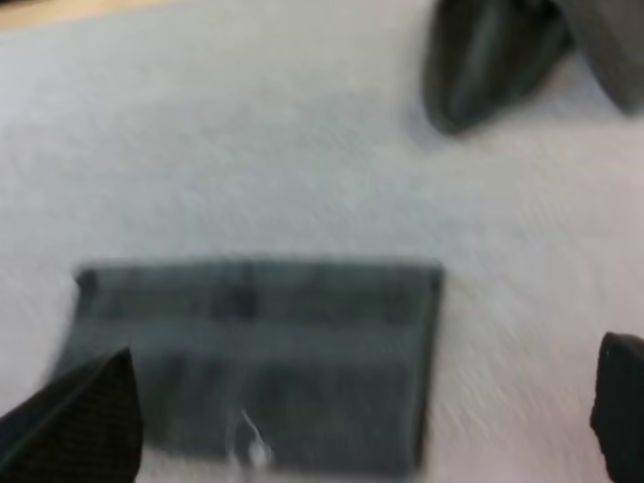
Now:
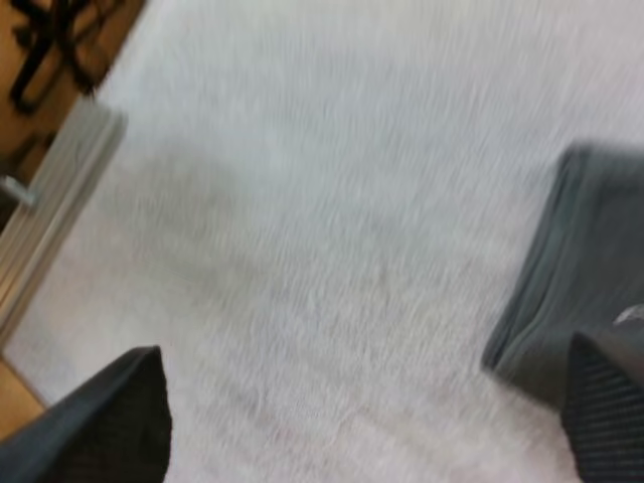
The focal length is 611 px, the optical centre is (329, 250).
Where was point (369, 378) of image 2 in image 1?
out of view
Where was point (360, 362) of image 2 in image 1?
out of view
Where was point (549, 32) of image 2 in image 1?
[206, 194]
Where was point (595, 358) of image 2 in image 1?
on the gripper
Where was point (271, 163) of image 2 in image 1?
out of view
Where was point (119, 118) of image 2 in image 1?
out of view
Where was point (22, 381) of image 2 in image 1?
out of view
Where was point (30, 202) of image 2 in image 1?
out of view
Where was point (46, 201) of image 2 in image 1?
out of view
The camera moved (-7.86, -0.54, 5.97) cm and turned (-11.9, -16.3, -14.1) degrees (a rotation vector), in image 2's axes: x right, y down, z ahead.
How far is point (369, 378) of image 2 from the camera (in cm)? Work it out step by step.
Match in image 1: out of view, so can't triangulate
Depth: about 38.6 cm
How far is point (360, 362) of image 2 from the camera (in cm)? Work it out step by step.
Match in image 1: out of view, so can't triangulate
Depth: about 39.3 cm
